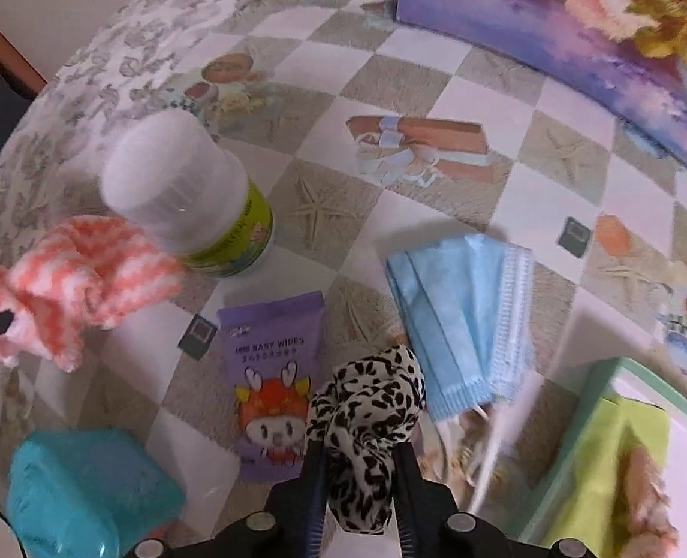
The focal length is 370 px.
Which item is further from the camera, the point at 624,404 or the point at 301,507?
the point at 624,404

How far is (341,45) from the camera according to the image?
0.907 feet

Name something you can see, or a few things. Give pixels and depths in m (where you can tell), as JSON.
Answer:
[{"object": "checkered tablecloth", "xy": [410, 82], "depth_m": 0.253}, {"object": "black-and-white leopard-print scrunchie", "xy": [367, 407], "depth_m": 0.112}, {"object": "flower painting", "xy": [648, 36]}, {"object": "purple wipes packet", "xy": [270, 388], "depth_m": 0.182}, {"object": "teal wipes pack", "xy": [72, 495], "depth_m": 0.111}, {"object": "white-capped green bottle", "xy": [192, 196], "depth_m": 0.140}]

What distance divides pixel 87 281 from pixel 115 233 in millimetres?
36

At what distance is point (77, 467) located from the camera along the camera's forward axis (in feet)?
0.411

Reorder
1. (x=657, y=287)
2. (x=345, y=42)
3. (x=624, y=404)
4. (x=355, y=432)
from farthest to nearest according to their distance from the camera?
(x=345, y=42)
(x=657, y=287)
(x=624, y=404)
(x=355, y=432)

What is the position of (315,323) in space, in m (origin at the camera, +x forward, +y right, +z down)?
(0.190, -0.015, 0.023)

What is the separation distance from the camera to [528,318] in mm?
175

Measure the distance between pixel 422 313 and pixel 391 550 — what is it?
0.444 feet

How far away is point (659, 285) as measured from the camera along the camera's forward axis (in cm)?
18.7

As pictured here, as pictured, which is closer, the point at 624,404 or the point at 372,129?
the point at 624,404

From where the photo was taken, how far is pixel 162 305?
0.737 ft

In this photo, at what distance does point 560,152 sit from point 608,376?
0.161 m

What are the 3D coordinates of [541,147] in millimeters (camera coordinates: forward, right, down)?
(225, 137, -101)

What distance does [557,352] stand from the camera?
18.5 cm

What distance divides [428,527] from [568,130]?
0.280 metres

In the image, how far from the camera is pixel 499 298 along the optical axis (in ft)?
0.583

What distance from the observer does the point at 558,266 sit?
0.200m
